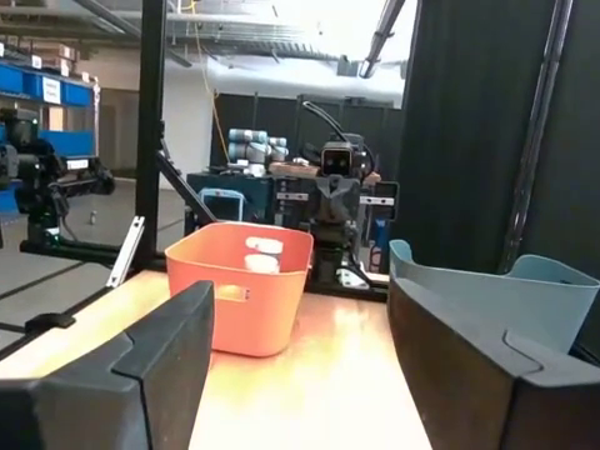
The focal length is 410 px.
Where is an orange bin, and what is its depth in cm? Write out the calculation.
Position in the image: (258, 298)
Edges: (169, 274), (300, 297)
Apparent span = sqrt((300 - 169)**2 + (297 - 274)**2) = 133 px
Physical span ~ 16.5 cm
Depth = focal length * physical span / apparent span = 410 * 16.5 / 133 = 50.9 cm
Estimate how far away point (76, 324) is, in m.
0.560
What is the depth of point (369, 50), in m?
4.813
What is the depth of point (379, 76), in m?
4.955
